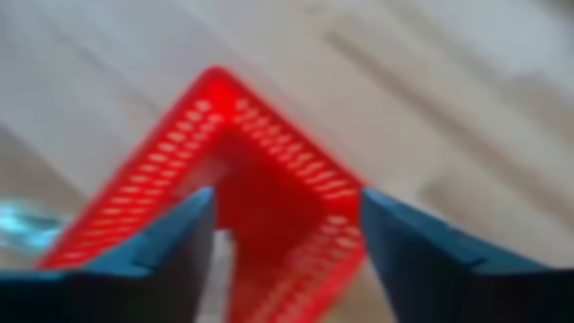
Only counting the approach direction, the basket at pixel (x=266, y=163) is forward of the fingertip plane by 91 millimetres.
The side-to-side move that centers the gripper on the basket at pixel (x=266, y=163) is 6 millimetres to the left.
